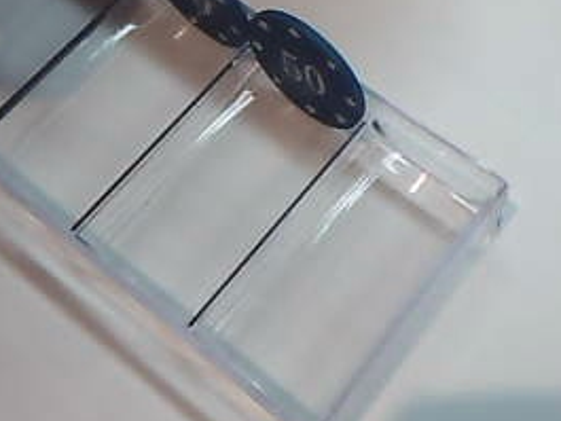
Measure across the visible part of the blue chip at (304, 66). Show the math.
Real size ≈ 3.7 cm
Opposite edges: (254, 16), (359, 121)
Apparent size = √((359 - 254)² + (121 - 16)²) = 148 px
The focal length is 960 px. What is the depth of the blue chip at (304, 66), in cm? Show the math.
Distance = focal length · real size / apparent size = 960 · 3.7 / 148 = 24.0 cm
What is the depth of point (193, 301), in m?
0.244
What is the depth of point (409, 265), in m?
0.245
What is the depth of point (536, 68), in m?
0.268
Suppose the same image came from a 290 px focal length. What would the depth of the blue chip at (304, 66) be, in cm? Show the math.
Distance = focal length · real size / apparent size = 290 · 3.7 / 148 = 7.2 cm
